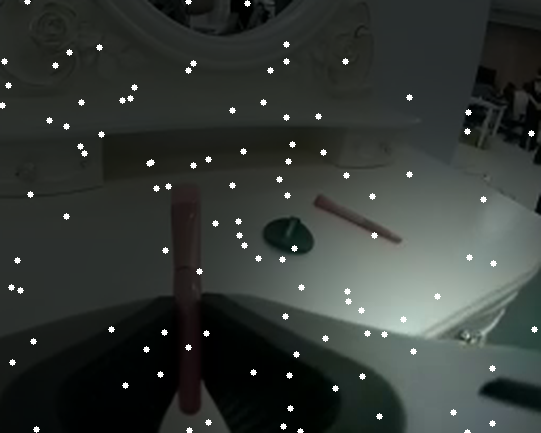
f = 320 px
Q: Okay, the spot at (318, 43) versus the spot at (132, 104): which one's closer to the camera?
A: The spot at (132, 104) is nearer the lens.
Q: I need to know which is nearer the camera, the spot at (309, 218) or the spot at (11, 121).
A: Closer: the spot at (11, 121)
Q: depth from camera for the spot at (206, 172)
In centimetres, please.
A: That's 45.8 centimeters.
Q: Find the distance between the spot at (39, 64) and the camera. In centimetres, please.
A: The spot at (39, 64) sits about 31.2 centimeters away.
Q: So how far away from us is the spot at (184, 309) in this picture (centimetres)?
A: 10.5 centimeters or so.
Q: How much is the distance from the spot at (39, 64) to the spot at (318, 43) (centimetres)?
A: Around 46.8 centimeters, point to point.
